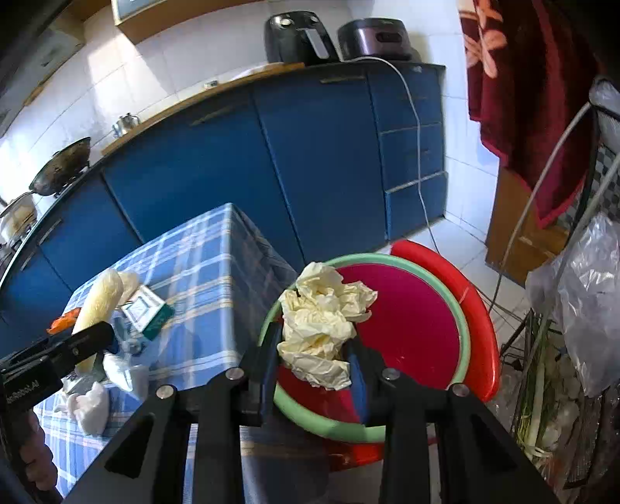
If I'm looking through this camera, how far away is the surface at column 120, row 378? Use inches. -> 6.4 inches
Measure how far the surface at column 314, row 442 and the surface at column 343, row 463 are from each other. Use inches. -> 4.3 inches
Do you think the surface at column 163, row 336 or the surface at column 324, row 71 is closer to the camera? -> the surface at column 163, row 336
